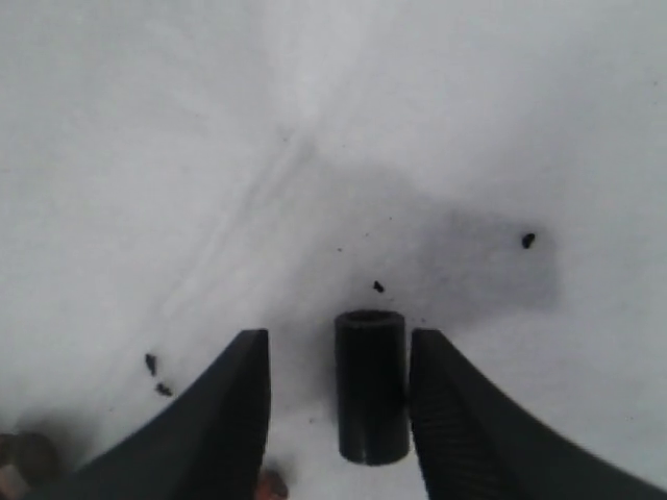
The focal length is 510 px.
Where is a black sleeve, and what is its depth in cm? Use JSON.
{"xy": [371, 388], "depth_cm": 12.2}
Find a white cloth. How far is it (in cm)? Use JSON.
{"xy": [157, 155], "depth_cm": 13.0}
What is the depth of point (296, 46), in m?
0.13
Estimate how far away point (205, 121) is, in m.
0.13
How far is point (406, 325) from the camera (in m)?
0.14
